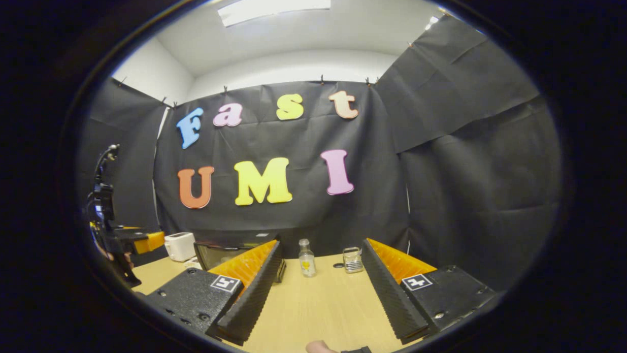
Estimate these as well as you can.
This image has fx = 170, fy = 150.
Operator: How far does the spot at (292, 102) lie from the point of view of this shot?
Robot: Somewhere near 102.0 centimeters.
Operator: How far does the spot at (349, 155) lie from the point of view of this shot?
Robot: Somewhere near 94.1 centimeters.
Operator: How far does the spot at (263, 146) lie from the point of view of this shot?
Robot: Somewhere near 94.7 centimeters.
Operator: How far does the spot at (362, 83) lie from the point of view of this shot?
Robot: Somewhere near 110.2 centimeters.
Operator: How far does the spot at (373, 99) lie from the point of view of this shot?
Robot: Somewhere near 104.3 centimeters.
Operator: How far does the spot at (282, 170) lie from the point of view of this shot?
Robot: Somewhere near 92.7 centimeters.
